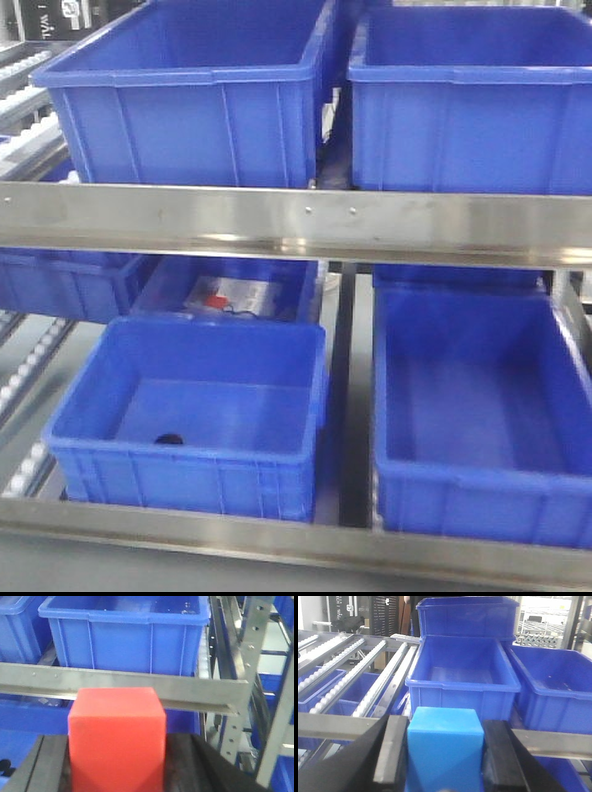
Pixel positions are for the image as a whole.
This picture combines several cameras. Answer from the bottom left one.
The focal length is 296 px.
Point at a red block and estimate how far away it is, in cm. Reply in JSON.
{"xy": [116, 720], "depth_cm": 9.8}
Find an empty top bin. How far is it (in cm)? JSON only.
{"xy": [128, 643], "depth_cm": 65.7}
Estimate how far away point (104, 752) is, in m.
0.10
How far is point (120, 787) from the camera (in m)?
0.11
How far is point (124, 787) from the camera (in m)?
0.11
